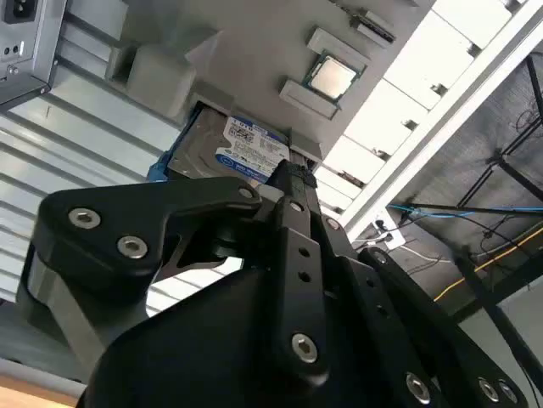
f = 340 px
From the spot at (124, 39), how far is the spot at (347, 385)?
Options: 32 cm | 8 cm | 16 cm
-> 32 cm
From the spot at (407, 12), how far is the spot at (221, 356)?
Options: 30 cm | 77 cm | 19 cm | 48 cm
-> 30 cm
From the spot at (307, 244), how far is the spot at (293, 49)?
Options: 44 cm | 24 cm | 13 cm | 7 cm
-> 24 cm
